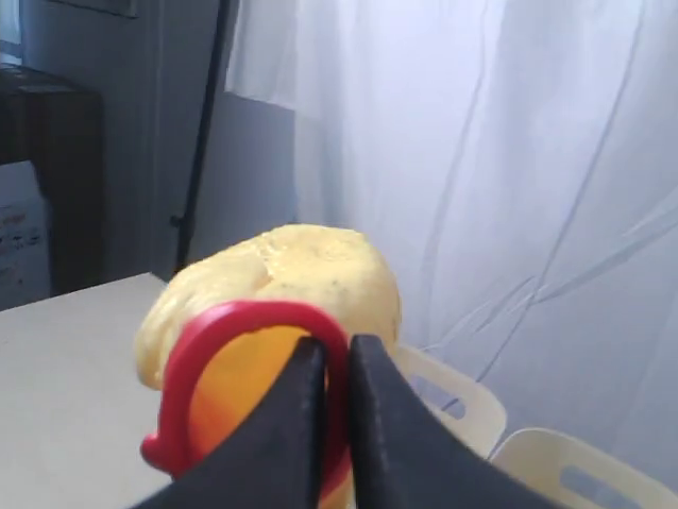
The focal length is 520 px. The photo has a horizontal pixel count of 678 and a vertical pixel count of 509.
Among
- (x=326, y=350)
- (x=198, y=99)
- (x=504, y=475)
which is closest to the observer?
(x=504, y=475)

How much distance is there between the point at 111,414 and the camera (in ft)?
2.133

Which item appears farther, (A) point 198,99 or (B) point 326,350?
(A) point 198,99

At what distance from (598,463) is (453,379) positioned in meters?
0.158

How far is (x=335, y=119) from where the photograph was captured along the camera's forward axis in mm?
878

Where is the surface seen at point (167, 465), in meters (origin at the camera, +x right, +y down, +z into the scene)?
(-0.035, 0.043, 0.109)

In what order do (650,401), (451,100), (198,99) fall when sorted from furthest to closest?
(198,99) → (451,100) → (650,401)

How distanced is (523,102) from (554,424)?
0.418 metres

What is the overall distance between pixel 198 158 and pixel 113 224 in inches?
24.94

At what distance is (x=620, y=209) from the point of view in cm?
59.7

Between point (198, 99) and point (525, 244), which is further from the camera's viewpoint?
point (198, 99)

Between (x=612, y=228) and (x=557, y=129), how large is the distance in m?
0.133

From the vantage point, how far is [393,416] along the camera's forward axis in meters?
0.083

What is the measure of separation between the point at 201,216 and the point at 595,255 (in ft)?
3.017

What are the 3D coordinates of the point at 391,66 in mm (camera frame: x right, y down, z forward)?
(79, -282, 776)

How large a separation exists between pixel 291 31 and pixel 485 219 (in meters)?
0.514

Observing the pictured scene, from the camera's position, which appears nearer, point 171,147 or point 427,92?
point 427,92

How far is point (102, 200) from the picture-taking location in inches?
67.60

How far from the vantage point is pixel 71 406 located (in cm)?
65.2

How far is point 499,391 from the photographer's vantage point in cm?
75.0

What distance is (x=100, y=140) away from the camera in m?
1.656

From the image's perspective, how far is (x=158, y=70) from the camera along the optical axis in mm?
1367

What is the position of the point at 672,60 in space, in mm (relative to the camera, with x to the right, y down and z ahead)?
(340, -198, 531)
